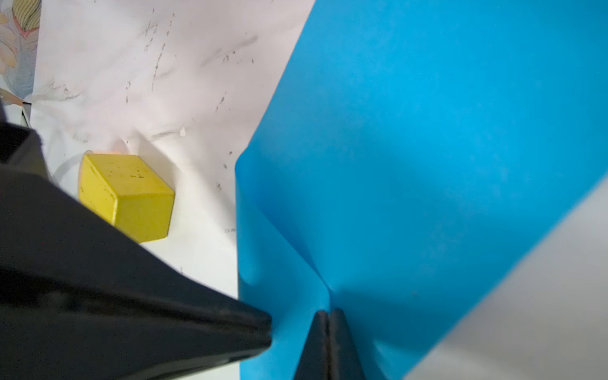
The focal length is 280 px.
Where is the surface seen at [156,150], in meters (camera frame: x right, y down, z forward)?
(-0.094, -0.025, 0.186)

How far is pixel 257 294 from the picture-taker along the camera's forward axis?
0.391 feet

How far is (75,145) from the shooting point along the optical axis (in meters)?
0.301

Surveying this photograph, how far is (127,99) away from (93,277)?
187 mm

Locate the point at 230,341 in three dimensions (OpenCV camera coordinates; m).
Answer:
(-0.021, 0.040, 0.085)

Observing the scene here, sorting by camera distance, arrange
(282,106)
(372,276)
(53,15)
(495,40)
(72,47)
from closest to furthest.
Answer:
(495,40) < (372,276) < (282,106) < (72,47) < (53,15)

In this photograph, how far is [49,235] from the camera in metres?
0.067

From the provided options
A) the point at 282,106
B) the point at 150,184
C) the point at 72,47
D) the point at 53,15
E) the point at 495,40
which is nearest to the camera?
the point at 495,40

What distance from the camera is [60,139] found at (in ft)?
1.114

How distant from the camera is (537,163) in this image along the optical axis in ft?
0.189

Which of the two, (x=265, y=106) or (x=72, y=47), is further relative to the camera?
(x=72, y=47)

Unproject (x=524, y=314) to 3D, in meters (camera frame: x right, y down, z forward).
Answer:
(0.054, 0.028, 0.064)

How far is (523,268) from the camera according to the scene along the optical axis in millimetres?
64

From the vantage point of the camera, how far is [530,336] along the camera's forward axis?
64 millimetres

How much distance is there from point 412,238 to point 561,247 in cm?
3.4

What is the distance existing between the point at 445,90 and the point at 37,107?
0.549 meters

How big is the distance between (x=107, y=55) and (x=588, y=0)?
0.993 ft

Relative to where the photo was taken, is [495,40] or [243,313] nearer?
[495,40]

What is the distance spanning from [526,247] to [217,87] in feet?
0.452

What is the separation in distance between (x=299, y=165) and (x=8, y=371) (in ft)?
0.265

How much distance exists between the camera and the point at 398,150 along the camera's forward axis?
0.078m

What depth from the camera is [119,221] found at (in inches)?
6.14

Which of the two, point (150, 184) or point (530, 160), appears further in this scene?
point (150, 184)
